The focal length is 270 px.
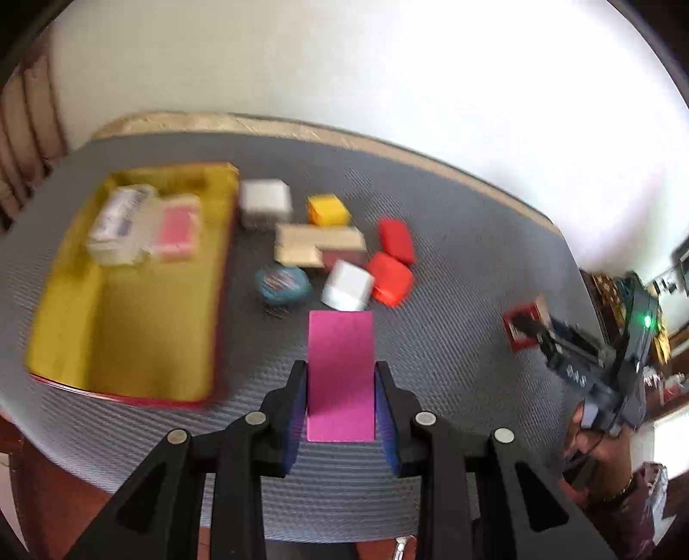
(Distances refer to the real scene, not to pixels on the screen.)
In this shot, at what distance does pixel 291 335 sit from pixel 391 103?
440mm

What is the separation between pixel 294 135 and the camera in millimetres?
371

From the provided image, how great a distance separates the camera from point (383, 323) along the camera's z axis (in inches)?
9.33

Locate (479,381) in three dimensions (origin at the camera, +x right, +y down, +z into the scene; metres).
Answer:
(0.139, 0.085, 0.230)

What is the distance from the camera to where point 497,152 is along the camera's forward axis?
42.5 cm

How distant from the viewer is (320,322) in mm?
118

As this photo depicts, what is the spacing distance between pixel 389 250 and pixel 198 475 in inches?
9.74

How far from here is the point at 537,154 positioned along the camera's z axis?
15.50 inches

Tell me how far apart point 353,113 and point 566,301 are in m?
0.521

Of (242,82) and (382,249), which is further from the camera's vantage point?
(242,82)

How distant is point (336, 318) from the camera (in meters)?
0.118

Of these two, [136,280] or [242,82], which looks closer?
[136,280]

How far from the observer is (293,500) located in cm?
14.7

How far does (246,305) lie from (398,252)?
0.519 feet

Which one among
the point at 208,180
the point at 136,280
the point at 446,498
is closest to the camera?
the point at 446,498

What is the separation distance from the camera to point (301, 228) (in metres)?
0.247

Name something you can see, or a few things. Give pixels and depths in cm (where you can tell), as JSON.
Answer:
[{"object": "clear plastic case", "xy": [118, 224]}, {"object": "blue oval tin", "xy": [282, 284], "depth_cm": 21.4}, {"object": "yellow box", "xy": [327, 210], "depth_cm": 25.4}, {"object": "pink-topped box", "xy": [176, 228], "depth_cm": 21.7}, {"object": "magenta flat box", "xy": [340, 366], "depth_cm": 11.3}, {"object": "gold tray", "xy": [142, 340], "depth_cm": 17.5}]

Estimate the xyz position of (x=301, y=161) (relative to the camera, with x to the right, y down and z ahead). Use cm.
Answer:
(-5.4, -19.1, 33.5)
